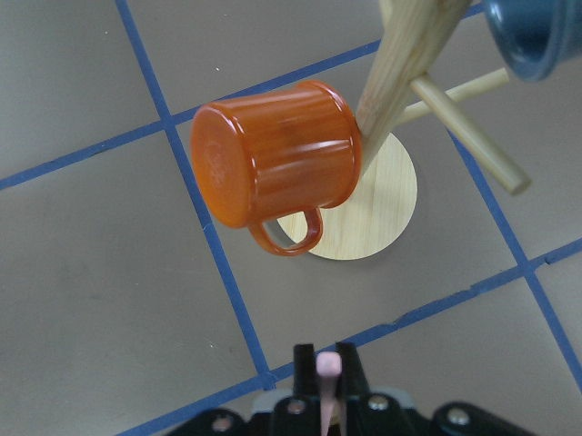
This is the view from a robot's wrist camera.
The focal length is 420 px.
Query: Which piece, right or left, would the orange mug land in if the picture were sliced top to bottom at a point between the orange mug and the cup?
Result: left
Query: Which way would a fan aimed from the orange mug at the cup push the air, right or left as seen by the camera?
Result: right
